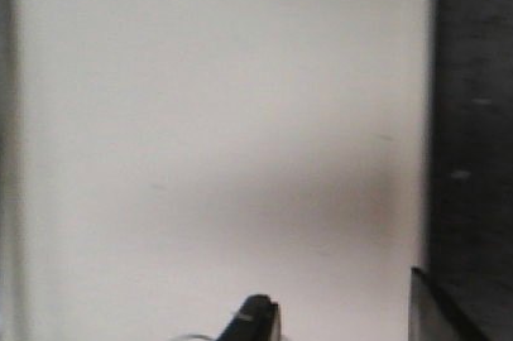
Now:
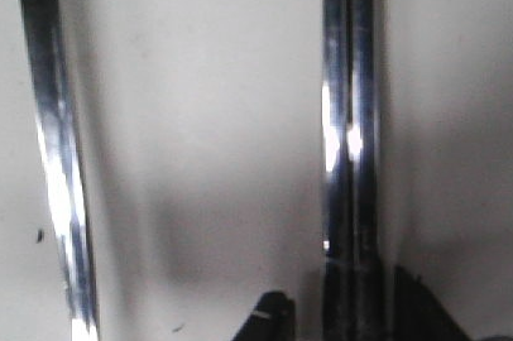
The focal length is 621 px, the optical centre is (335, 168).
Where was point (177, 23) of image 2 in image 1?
[59, 148]
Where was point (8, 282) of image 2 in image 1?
out of view
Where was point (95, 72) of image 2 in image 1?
[11, 180]
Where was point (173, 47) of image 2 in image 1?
[57, 162]
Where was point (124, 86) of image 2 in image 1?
[27, 187]
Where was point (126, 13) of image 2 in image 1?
[30, 145]
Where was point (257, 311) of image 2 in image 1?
on the gripper
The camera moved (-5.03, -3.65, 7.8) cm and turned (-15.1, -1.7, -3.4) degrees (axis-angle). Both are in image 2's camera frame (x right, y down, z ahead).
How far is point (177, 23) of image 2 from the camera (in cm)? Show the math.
Match in image 1: (59, 148)
Lens distortion: small
With the camera's turn undone = (59, 148) rotated by (15.1, 1.7, 3.4) degrees = (75, -37)
Disparity in x = 75 − 177 = -102 px
Pixels from centre = 75 − 335 = -260 px
Depth = (focal length × move right − pixels from centre × move ahead) / disparity = (621 × (-5.03) − (-260) × 7.8) / (-102) = (-3123.63 − (-2028)) / (-102) = -1095.63 / (-102) = 10.7 cm
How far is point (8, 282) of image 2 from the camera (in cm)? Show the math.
Match in image 1: out of view, so can't triangulate
Estimated depth ≈ 12.9 cm
